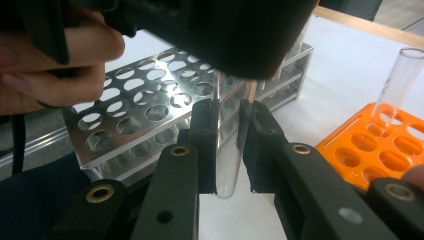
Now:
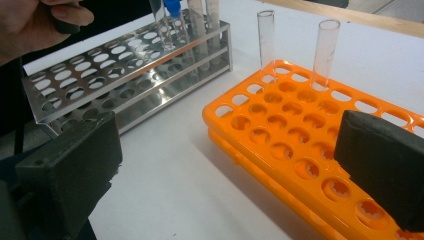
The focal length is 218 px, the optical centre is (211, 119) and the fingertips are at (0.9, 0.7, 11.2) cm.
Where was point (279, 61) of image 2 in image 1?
[382, 105]
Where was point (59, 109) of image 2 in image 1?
[111, 150]
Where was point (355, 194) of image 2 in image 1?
out of view
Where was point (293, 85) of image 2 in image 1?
[412, 143]
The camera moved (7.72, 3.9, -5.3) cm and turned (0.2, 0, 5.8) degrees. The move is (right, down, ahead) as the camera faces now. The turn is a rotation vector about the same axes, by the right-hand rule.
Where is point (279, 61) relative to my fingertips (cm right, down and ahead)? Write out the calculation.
Same point in image 1: (382, 105)
Lens distortion: small
Corrected for the turn = (382, 105) rotated by (-0.2, 0, -5.8) degrees = (380, 89)
Parallax in x = 380 − 279 = 101 px
Pixels from centre = 380 − 211 = 169 px
Depth = (focal length × move right − pixels from centre × move ahead) ÷ parallax = (218 × 7.72 − 169 × (-5.3)) ÷ 101 = (1682.96 − (-895.7)) ÷ 101 = 2578.66 ÷ 101 = 25.5 cm
Right of the camera = (x − centre x) × depth ÷ focal length = (279 − 211) × 25.5 ÷ 218 = 8.0 cm
Down from the camera = (y − centre y) × depth ÷ focal length = (61 − 119) × 25.5 ÷ 218 = -6.8 cm
Offset = (right, down, depth) − fingertips = (8.0, -6.8, 25.5) − (0.9, 0.7, 11.2) = (7.1, -7.5, 14.3) cm
Between the fingers? no
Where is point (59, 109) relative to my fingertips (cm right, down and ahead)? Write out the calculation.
Same point in image 1: (111, 150)
Lens distortion: small
Corrected for the turn = (111, 150) rotated by (-0.2, 0, -5.8) degrees = (115, 161)
Parallax in x = 115 − 59 = 56 px
Pixels from centre = 115 − 211 = -96 px
Depth = (focal length × move right − pixels from centre × move ahead) ÷ parallax = (218 × 7.72 − (-96) × (-5.3)) ÷ 56 = (1682.96 − 508.8) ÷ 56 = 1174.16 ÷ 56 = 21.0 cm
Right of the camera = (x − centre x) × depth ÷ focal length = (59 − 211) × 21.0 ÷ 218 = -14.6 cm
Down from the camera = (y − centre y) × depth ÷ focal length = (109 − 119) × 21.0 ÷ 218 = -1.0 cm
Offset = (right, down, depth) − fingertips = (-14.6, -1.0, 21.0) − (0.9, 0.7, 11.2) = (-15.5, -1.7, 9.8) cm
Between the fingers? no
